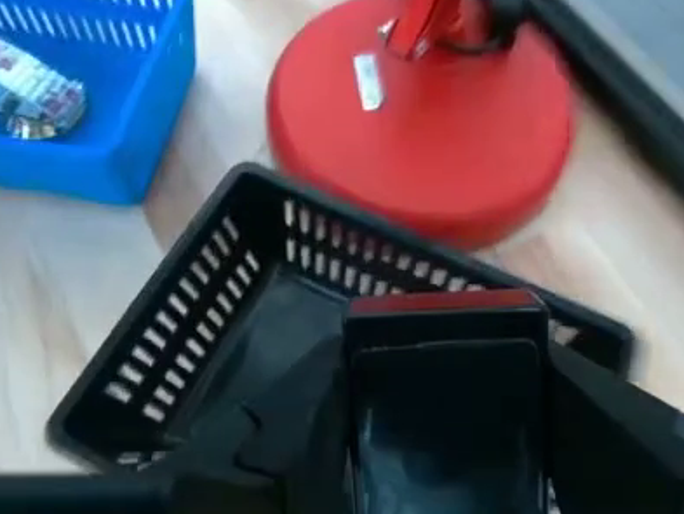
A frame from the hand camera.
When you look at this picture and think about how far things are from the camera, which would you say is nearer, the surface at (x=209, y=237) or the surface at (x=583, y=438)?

surface at (x=583, y=438)

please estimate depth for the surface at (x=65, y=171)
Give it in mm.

234

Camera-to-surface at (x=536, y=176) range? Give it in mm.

238

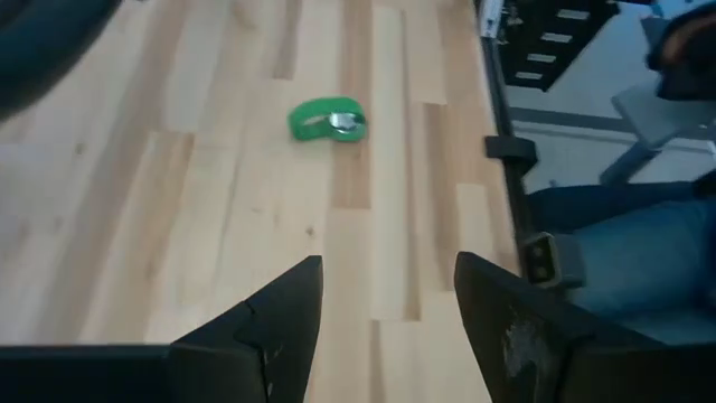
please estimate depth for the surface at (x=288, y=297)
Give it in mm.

75

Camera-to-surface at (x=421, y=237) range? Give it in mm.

340

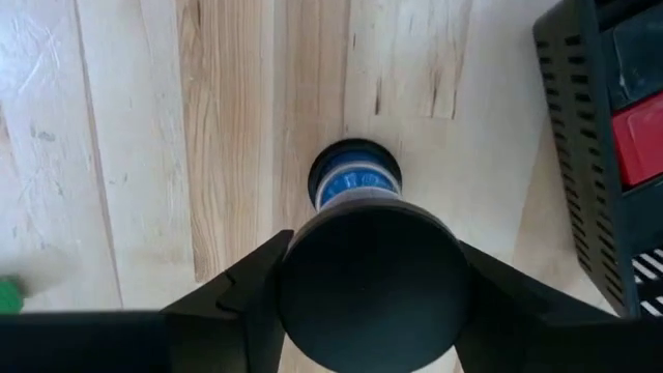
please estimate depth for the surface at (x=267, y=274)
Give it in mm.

75

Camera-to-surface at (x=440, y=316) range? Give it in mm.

77

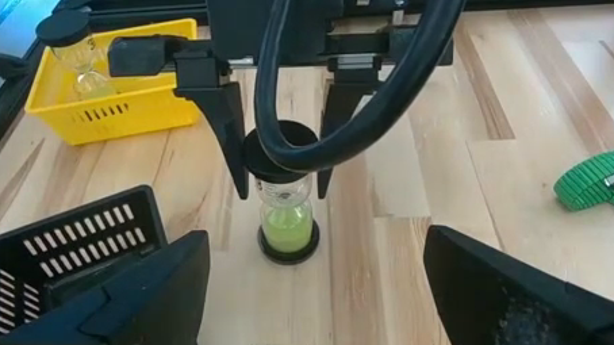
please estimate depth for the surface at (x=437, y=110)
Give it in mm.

419

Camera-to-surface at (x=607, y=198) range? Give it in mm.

339

